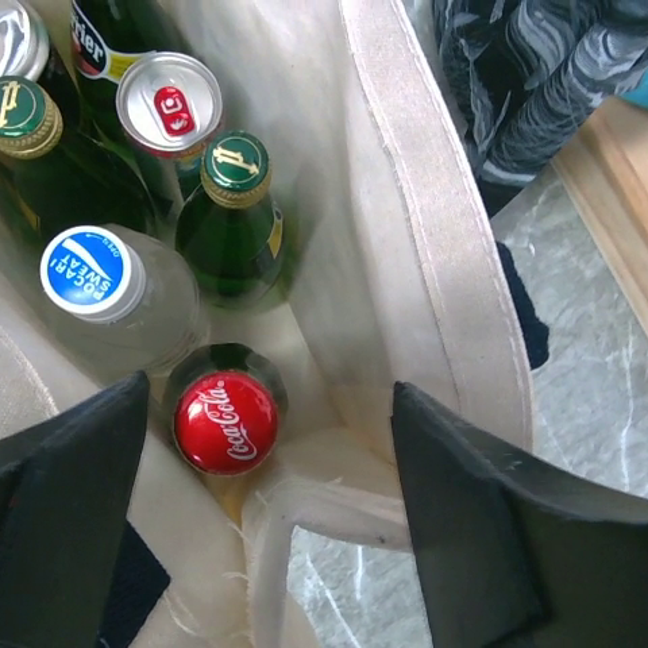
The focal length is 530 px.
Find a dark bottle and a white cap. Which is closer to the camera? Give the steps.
Dark bottle: at (70, 182), depth ~ 24.4 cm
White cap: at (92, 273), depth ~ 17.1 cm
Depths: 17.1 < 24.4
Closer to the camera: white cap
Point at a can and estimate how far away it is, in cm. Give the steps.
Position in the image: (170, 97)
Edges: (134, 149), (221, 113)
Size in pixels = sqrt((221 - 134)**2 + (149 - 113)**2) = 94 px
Actual size ~ 4.7 cm
Depth = focal length * actual size / size in pixels = 530 * 4.7 / 94 = 26.5 cm
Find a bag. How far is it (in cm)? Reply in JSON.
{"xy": [397, 297], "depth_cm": 17.5}
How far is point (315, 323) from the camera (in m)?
0.347
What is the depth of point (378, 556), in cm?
38.1
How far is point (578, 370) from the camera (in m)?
0.414
